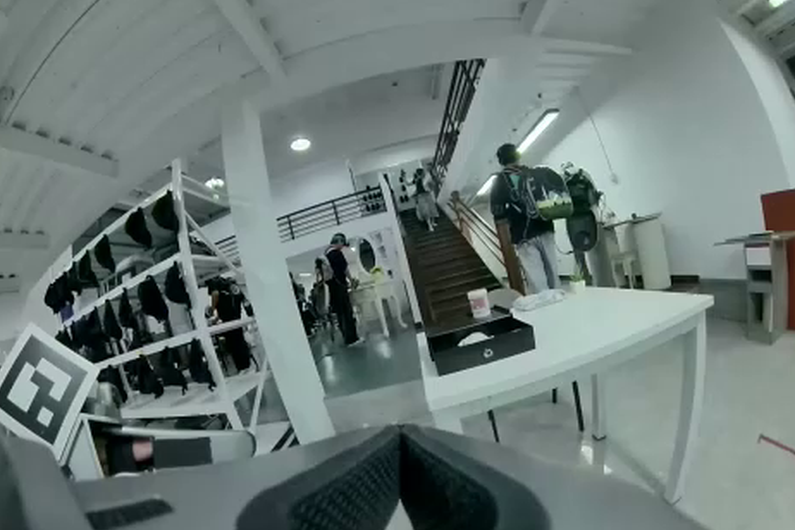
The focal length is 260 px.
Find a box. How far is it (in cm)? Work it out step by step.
Position in the image: (479, 346)
Endpoints: (430, 357), (532, 331)
Apparent size = √((532 - 430)² + (357 - 331)²) = 105 px
Real size ≈ 24.5 cm
Distance = focal length · real size / apparent size = 260 · 24.5 / 105 = 60.7 cm
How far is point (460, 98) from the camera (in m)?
3.622
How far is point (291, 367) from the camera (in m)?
1.656
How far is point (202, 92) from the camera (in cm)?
146.3
